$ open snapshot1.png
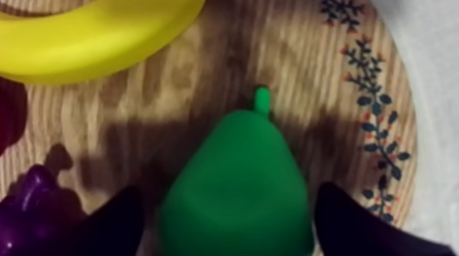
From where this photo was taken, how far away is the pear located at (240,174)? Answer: 11 cm.
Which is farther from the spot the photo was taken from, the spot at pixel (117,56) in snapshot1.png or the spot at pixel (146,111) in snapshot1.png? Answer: The spot at pixel (146,111) in snapshot1.png.
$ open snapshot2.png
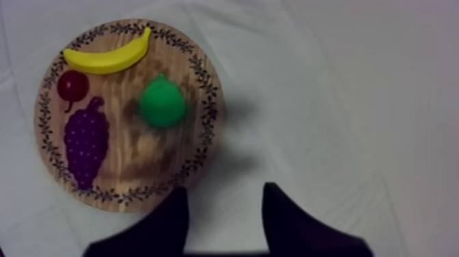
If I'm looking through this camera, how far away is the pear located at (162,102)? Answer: 34 cm.
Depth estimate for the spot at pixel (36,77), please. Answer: 34 cm.
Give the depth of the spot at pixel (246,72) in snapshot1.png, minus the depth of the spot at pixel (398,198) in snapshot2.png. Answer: -32 cm.
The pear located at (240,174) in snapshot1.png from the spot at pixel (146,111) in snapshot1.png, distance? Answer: 6 cm.
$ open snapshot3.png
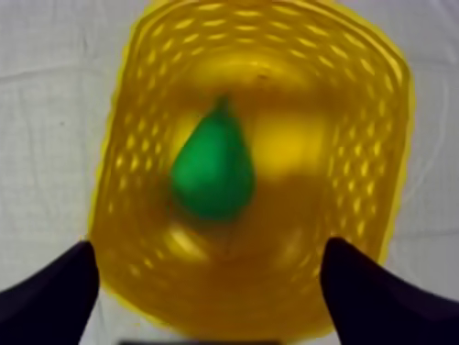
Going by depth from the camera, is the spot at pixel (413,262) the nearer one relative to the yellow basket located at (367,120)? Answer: No.
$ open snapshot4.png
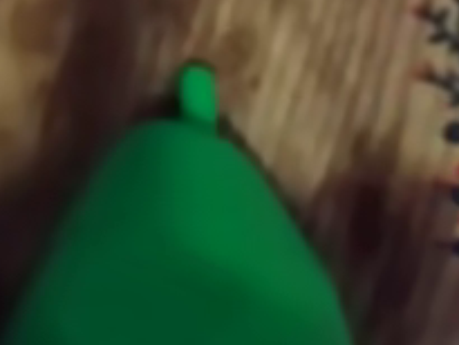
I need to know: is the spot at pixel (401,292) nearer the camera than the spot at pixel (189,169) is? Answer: No.
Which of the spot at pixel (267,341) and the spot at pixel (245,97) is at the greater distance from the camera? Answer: The spot at pixel (245,97).
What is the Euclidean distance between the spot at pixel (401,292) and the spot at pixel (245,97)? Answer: 5 cm.
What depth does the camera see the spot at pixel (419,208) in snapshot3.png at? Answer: 30 cm.
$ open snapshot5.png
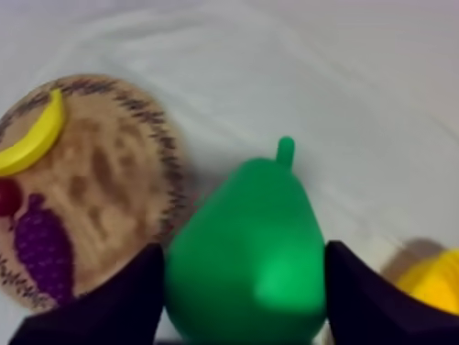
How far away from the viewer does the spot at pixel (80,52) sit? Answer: 45 cm.
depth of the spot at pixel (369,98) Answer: 45 cm.
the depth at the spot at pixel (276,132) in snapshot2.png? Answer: 43 cm.
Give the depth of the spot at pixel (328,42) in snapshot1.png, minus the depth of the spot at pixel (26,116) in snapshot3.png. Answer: -15 cm.
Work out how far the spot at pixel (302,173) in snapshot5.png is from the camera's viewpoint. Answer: 42 cm.
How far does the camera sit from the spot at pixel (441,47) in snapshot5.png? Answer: 40 cm.
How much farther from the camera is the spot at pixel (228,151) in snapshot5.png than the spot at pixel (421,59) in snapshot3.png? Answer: 12 cm.
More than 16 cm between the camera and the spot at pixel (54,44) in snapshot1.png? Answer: No.
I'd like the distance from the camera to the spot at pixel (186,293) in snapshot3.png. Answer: 23 cm.
